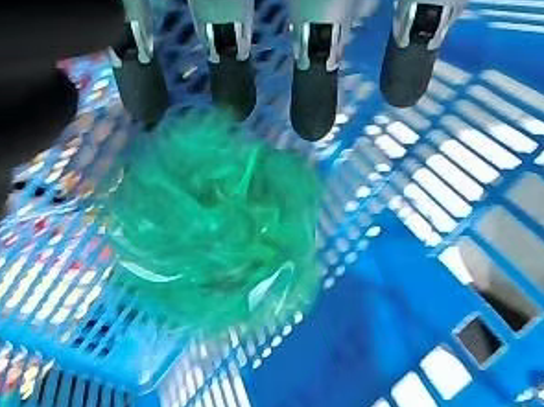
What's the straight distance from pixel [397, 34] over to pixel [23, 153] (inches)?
4.7 in

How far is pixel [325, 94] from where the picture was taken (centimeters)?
18.9 cm

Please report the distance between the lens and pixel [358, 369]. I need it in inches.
10.9 in

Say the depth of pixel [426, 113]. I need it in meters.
0.322 m

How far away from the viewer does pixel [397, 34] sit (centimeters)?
16.3 cm

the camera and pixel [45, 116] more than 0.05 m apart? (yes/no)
Yes

